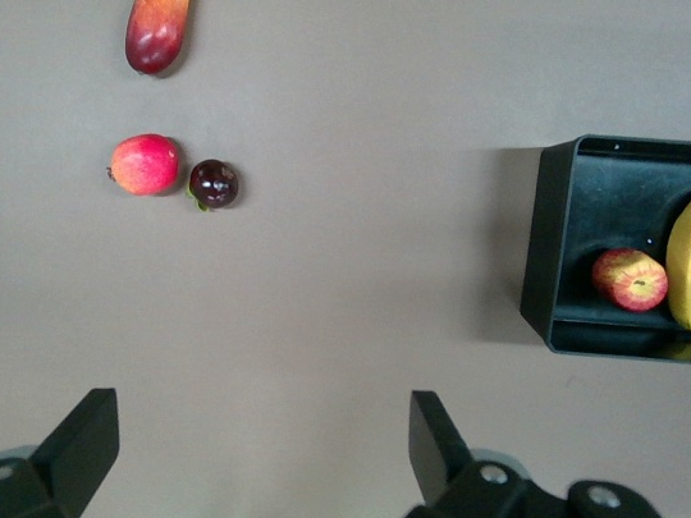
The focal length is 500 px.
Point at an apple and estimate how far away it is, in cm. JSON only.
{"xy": [627, 275], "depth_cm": 56.8}
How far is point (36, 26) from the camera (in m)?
0.632
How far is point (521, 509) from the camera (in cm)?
9.6
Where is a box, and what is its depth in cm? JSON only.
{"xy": [611, 191], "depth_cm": 61.9}
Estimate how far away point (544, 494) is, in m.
0.106
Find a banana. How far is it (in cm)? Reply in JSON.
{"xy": [678, 243], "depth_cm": 60.0}
